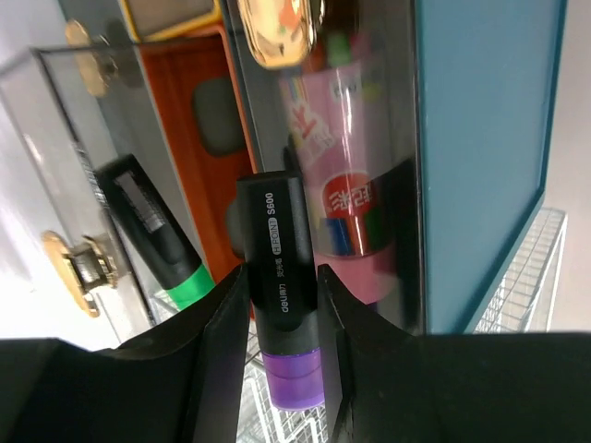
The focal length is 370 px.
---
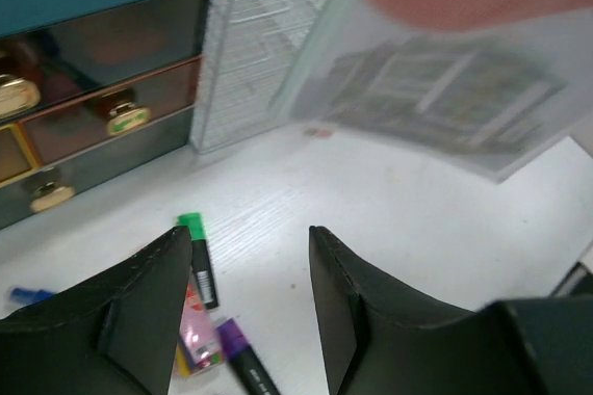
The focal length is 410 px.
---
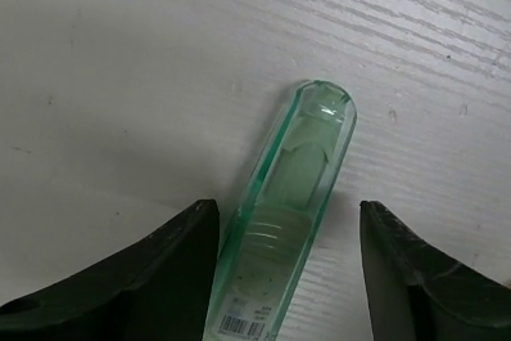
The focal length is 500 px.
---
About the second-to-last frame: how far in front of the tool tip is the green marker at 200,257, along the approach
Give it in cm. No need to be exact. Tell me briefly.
13 centimetres along the approach axis.
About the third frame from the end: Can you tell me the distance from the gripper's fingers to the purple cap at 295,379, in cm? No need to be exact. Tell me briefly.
Something like 4 centimetres.
